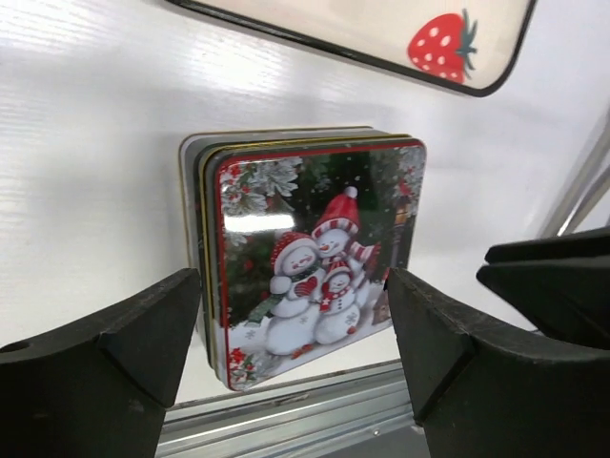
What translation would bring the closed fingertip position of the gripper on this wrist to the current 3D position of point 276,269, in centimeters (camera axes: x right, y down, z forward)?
(-1.4, 0.6, 8.7)

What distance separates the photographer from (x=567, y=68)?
420 millimetres

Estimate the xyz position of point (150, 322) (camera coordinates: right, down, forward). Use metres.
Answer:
(-0.043, 0.024, 0.101)

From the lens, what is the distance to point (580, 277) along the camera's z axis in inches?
8.22

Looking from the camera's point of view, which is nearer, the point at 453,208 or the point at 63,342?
the point at 63,342

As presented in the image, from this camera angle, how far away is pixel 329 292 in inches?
10.71

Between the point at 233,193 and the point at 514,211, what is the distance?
0.415 m

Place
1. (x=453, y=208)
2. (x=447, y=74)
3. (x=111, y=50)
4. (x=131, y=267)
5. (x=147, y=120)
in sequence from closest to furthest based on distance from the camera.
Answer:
(x=111, y=50), (x=147, y=120), (x=131, y=267), (x=447, y=74), (x=453, y=208)

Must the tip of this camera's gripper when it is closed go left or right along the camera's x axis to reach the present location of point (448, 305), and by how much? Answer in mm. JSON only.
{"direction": "right", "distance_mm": 44}

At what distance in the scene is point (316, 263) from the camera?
25.4 centimetres

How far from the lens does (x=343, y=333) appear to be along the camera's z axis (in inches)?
11.80

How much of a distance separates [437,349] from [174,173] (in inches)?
8.27

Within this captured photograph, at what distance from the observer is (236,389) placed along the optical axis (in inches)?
10.14

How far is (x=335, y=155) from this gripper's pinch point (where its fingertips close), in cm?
10.5

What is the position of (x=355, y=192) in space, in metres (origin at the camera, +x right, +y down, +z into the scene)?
(0.032, -0.028, 0.250)

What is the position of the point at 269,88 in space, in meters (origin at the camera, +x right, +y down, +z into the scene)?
(-0.027, -0.102, 0.260)

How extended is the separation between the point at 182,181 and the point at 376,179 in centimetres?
13.3

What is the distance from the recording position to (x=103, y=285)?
25.4 centimetres

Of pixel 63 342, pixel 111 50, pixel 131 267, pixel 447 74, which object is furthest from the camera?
pixel 447 74

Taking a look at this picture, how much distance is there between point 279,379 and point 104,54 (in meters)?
0.312

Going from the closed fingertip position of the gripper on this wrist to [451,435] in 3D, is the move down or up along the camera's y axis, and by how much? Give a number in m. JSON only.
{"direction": "down", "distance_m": 0.031}

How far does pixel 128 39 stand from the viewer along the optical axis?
209mm

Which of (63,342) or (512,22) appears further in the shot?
(512,22)

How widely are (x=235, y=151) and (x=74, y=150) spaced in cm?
9.9

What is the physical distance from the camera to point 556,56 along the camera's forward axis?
15.86 inches

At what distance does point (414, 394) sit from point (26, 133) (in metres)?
0.232

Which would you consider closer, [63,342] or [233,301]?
[63,342]
